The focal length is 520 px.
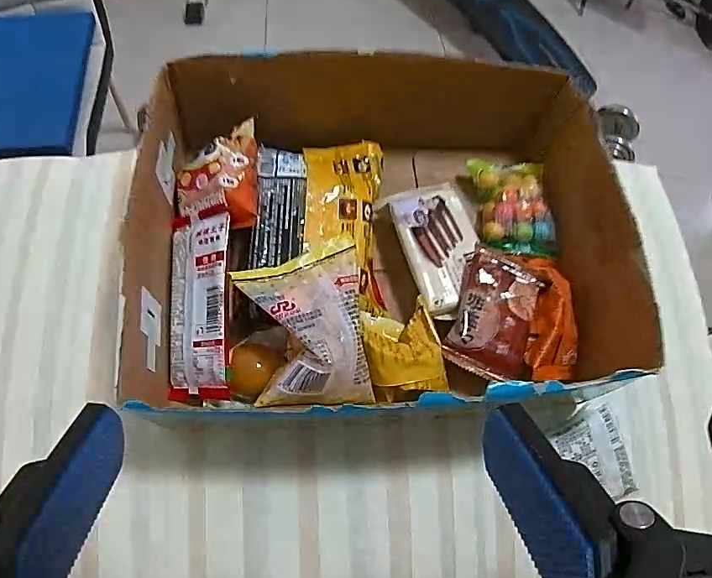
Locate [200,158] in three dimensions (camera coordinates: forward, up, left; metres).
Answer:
(0.385, 0.104, 0.122)

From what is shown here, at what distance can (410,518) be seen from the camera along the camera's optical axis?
34.6cm

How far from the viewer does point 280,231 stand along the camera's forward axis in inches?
15.03

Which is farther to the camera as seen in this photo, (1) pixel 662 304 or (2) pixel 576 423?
(1) pixel 662 304

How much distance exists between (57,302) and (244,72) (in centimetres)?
23.2

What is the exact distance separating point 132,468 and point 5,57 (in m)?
0.784

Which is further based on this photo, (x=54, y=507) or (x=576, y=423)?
(x=576, y=423)

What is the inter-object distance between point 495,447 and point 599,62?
6.301 feet

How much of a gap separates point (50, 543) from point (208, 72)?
33.8cm

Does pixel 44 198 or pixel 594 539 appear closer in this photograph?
pixel 594 539

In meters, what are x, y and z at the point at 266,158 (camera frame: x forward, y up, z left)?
(0.402, 0.106, 0.071)

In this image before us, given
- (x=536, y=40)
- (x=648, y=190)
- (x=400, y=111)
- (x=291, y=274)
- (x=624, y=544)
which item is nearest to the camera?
(x=624, y=544)

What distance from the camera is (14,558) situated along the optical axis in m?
0.061

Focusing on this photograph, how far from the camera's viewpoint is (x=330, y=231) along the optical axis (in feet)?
1.266

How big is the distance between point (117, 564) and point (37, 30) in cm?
88.1

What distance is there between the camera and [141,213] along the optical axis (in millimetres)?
300

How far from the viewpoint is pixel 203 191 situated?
374 millimetres

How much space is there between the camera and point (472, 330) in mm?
370

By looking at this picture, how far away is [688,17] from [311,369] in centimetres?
265.4

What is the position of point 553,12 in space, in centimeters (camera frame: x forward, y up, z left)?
(168.4, 104.8, -79.5)

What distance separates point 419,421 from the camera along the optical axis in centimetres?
37.4

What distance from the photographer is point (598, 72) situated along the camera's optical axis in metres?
1.578

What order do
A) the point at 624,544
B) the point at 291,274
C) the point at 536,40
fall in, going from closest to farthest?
the point at 624,544, the point at 291,274, the point at 536,40
